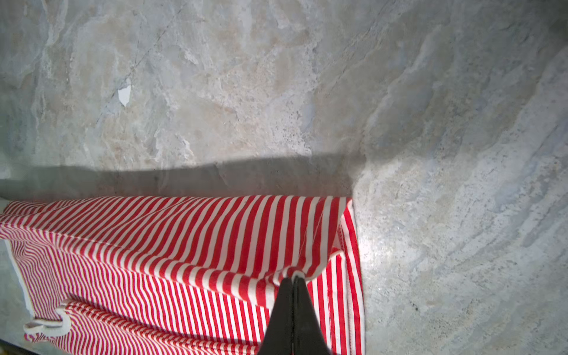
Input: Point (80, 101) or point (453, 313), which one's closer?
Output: Point (453, 313).
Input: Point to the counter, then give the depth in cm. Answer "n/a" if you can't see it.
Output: (277, 92), 15.1 cm
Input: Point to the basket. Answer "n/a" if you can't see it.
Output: n/a
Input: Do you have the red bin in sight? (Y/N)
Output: N.
